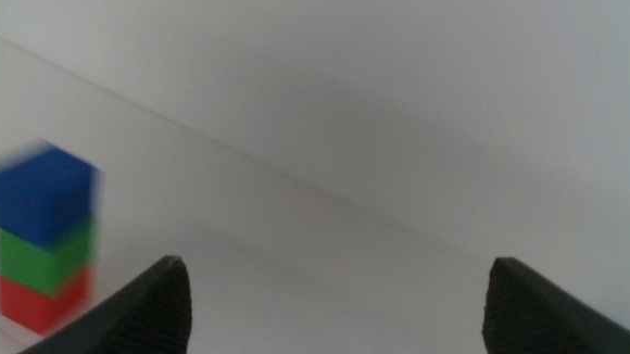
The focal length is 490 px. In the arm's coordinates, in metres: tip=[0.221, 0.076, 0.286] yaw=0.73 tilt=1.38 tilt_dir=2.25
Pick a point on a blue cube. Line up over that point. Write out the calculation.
Blue cube: at (41, 196)
Where the gripper would land: below the picture
Error right in the picture ≈ -0.150 m
Error up in the picture ≈ 0.176 m
Picture right, in the arm's axes = (cos(yaw), sin(yaw)) = (cos(0.73), sin(0.73)) = (0.745, 0.667)
Picture up, in the arm's axes = (-sin(yaw), cos(yaw)) = (-0.667, 0.745)
Move = error right × picture right + error up × picture up = -0.150 × (0.745, 0.667) + 0.176 × (-0.667, 0.745) = (-0.229, 0.031) m
Goal = tip + move = (0.221, 0.076) + (-0.229, 0.031) = (-0.008, 0.107) m
Distance to move = √((-0.229)² + 0.031²) = 0.231 m
Lined up already (within 0.02 m)? 0.231 ≥ 0.02, so no
